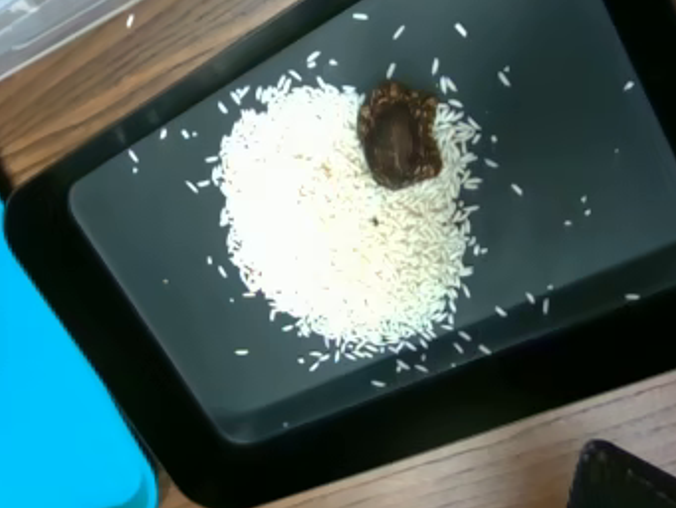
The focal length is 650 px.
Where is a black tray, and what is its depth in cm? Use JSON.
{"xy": [258, 427], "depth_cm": 34.2}
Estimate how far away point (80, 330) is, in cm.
30.3
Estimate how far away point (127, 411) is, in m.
0.308
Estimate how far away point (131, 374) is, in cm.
31.9
